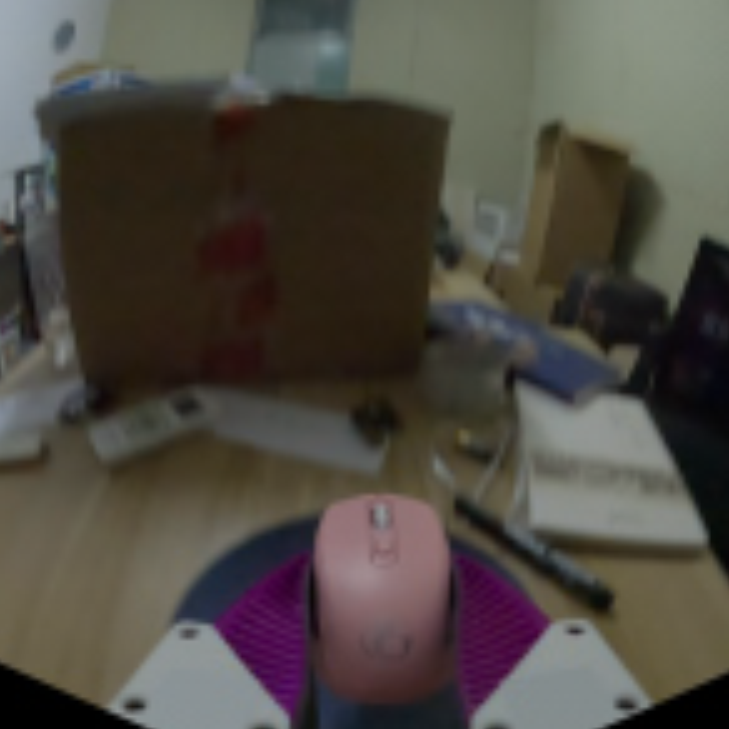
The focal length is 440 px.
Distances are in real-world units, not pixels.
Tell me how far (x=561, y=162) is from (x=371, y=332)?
5.711 feet

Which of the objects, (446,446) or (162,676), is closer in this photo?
(162,676)

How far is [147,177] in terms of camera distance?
36.3 centimetres

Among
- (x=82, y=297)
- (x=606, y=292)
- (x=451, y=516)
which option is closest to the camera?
(x=451, y=516)

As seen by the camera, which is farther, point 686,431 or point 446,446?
point 686,431

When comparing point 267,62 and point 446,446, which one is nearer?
point 446,446

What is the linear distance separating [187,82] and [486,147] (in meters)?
3.628

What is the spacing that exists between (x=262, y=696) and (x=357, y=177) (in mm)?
425

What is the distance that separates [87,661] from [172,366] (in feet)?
1.121

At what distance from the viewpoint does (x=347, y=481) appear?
355 mm

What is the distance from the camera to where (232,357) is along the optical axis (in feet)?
1.547

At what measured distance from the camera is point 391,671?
109 mm

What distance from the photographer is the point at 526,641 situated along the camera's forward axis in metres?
0.084

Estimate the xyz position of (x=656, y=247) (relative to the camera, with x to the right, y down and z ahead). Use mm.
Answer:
(1371, -578, 1671)

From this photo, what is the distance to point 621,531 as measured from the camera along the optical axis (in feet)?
0.921

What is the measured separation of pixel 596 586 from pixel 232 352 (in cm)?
41.5

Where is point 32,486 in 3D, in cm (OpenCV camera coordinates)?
(-30.6, 10.6, 30.0)

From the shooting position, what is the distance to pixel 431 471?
37.2 centimetres

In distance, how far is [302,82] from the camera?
3145 millimetres

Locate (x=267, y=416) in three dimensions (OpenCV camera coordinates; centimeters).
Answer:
(-9.9, 5.2, 43.3)

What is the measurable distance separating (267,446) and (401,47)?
3.869m

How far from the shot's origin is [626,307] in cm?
150.5

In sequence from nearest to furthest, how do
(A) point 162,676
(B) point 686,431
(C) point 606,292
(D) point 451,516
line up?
(A) point 162,676, (D) point 451,516, (B) point 686,431, (C) point 606,292
